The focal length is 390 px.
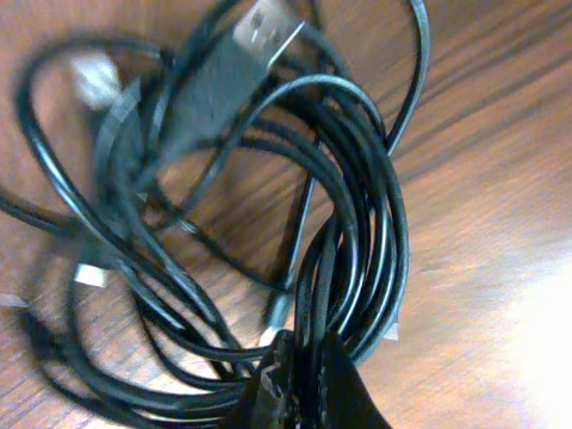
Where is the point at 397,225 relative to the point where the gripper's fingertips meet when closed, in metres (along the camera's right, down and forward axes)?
(0.025, -0.031, 0.012)

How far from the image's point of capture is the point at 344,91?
4.59 inches

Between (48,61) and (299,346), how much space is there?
0.119 metres

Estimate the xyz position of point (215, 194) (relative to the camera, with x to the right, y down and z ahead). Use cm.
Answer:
(-2.4, -0.7, 13.5)

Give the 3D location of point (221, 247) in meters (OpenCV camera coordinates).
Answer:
(-0.022, 0.011, 0.138)

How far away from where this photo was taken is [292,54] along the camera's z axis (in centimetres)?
12.6

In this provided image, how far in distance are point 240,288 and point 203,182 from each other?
40 millimetres

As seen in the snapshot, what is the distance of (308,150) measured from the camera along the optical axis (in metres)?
0.119

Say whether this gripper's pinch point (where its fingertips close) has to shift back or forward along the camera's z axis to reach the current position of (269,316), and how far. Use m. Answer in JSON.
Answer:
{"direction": "forward", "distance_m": 0.047}

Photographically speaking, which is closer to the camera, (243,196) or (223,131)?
(223,131)

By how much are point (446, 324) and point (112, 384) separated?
0.395 ft

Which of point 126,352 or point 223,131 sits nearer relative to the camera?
point 223,131

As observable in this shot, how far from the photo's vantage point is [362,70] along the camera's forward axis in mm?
129

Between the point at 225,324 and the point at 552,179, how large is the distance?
130 mm

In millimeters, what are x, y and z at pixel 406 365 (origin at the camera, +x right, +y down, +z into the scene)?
(47, 58, 145)

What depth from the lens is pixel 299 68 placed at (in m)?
0.124

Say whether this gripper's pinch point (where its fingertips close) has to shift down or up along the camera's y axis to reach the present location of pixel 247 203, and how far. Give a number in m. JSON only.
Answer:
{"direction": "up", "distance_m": 0.038}

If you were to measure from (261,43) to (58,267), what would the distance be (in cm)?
10.2

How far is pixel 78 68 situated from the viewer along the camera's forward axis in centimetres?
12.9

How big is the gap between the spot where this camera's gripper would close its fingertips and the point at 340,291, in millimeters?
20

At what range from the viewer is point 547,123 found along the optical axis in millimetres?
131

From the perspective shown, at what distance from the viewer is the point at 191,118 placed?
109mm

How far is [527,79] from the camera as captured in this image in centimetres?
12.9

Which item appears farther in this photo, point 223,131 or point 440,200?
point 440,200

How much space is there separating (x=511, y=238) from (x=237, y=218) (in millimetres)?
101
